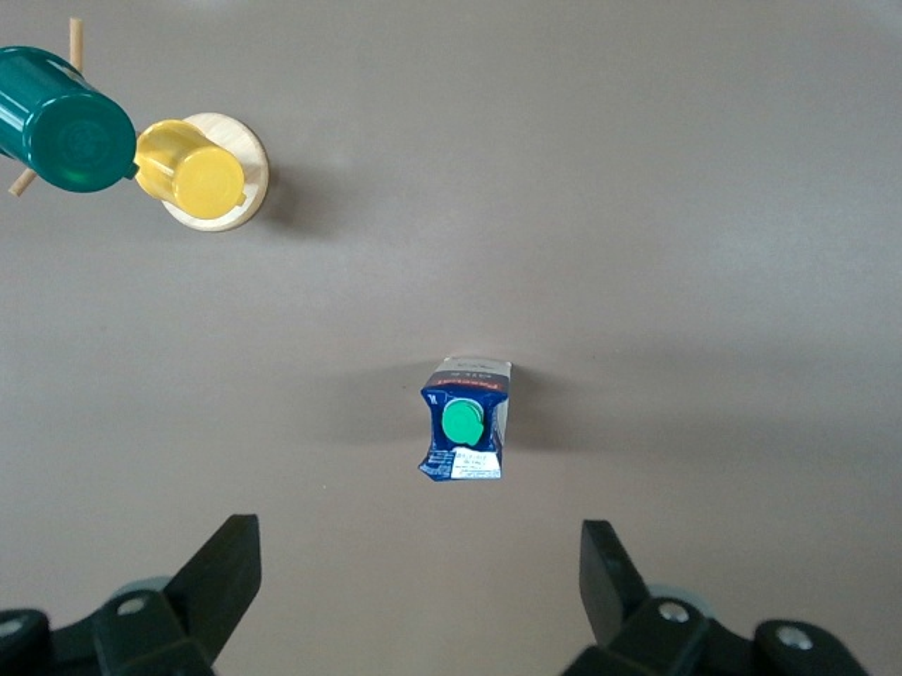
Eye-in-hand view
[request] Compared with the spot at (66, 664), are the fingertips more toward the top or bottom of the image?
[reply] top
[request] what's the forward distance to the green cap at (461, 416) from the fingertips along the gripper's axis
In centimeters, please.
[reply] 26.0 cm
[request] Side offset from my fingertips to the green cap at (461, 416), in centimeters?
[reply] right: 1.5 cm
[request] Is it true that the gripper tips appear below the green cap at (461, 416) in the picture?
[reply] yes
